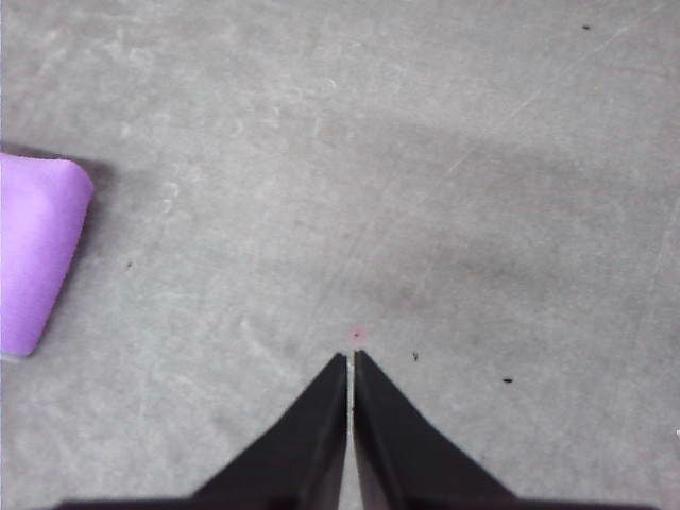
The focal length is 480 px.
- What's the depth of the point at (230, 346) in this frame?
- 30 cm
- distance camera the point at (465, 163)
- 31 cm
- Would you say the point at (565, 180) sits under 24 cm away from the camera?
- No
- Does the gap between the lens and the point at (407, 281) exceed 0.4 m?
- No
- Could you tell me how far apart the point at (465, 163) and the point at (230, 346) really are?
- 19 cm
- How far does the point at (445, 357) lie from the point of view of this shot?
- 28 cm
